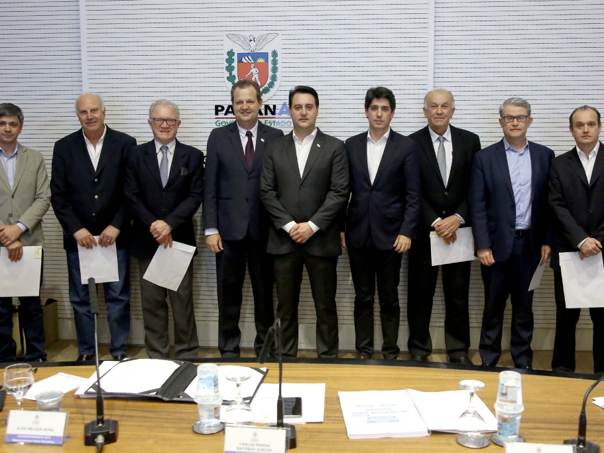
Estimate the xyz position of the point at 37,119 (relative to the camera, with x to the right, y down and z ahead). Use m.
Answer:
(-2.21, -0.89, 4.74)

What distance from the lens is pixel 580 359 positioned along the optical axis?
14.4 ft

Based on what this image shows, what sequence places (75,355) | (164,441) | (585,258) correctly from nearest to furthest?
(164,441) < (585,258) < (75,355)

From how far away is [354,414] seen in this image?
177 centimetres

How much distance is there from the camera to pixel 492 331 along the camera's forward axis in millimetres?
4003

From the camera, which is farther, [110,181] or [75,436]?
[110,181]

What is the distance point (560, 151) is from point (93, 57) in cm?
380

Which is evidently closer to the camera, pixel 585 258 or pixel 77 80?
pixel 585 258

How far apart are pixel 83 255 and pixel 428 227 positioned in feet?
8.09

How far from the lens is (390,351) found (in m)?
4.18

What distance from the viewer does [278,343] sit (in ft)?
5.55

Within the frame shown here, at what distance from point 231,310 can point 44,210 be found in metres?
1.53

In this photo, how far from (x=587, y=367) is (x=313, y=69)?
3.07 metres

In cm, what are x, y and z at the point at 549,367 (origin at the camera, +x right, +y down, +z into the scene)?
(184, 105, 425)

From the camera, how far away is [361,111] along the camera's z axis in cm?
453

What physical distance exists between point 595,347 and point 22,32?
16.4ft

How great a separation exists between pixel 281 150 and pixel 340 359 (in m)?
1.96

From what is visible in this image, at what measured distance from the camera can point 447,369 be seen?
2.12 m

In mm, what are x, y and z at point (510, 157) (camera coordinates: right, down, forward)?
(1430, -474, 3923)

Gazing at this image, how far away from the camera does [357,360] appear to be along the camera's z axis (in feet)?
7.28

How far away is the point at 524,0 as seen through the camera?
14.3 ft

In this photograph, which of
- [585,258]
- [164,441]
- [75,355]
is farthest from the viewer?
[75,355]

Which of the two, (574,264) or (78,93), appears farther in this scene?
(78,93)
